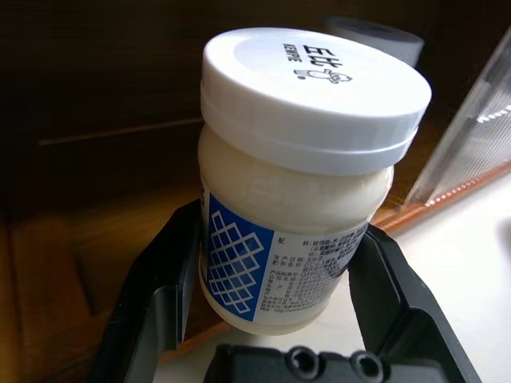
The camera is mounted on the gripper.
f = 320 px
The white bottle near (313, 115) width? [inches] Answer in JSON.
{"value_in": 2}

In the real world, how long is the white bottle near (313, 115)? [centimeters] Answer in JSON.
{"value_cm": 9}

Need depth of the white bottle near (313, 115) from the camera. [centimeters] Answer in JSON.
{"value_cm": 5}

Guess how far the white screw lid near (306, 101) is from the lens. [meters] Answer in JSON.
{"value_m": 0.06}

